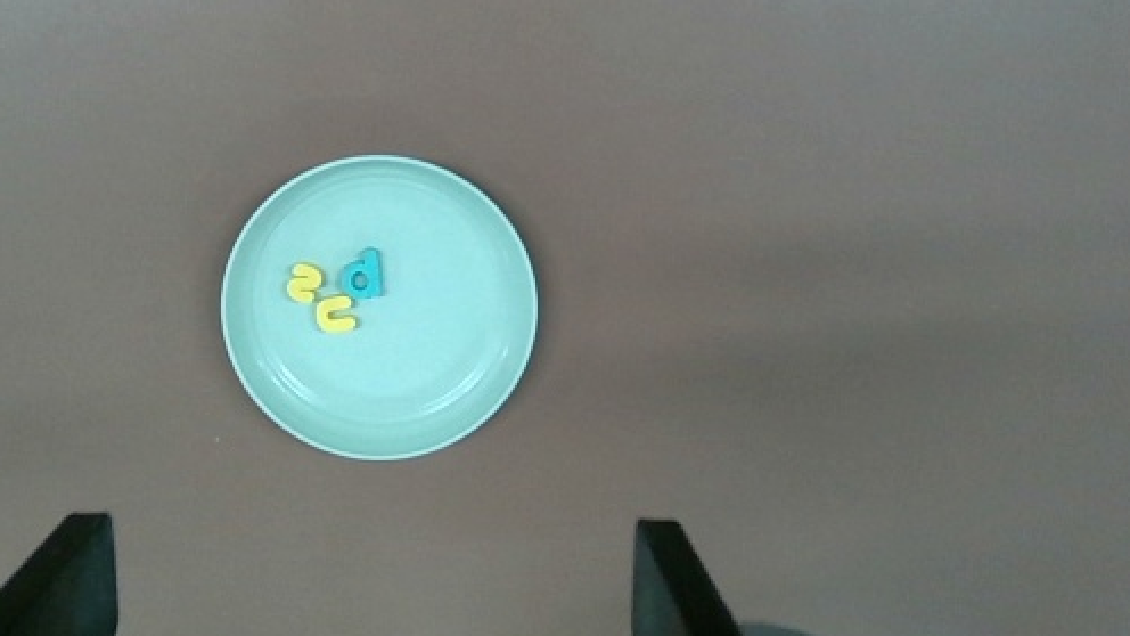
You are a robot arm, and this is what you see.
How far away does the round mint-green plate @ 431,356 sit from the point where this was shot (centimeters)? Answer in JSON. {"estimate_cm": 58.1}
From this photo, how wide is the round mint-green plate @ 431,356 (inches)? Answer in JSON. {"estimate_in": 7.8}
